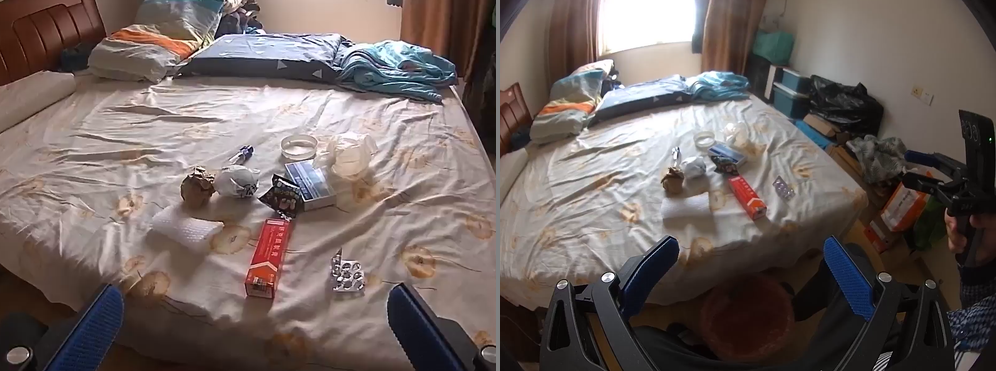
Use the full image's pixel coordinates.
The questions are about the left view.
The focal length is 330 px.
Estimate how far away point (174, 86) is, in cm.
126.7
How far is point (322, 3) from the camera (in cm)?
203.0
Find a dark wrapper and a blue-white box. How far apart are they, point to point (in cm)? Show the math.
Dark wrapper: at (283, 194), depth ≈ 60.3 cm
Blue-white box: at (313, 181), depth ≈ 64.8 cm
Offset in the image plane ≈ 6.9 cm
Depth offset = 64.8 − 60.3 = 4.5 cm
Total distance = √(offset in the image plane² + depth offset²) = √(6.9² + 4.5²) = 8.2 cm
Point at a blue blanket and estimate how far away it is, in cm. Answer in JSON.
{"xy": [398, 63], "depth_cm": 111.5}
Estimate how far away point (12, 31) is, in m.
1.28
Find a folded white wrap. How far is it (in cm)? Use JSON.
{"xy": [185, 233], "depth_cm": 55.0}
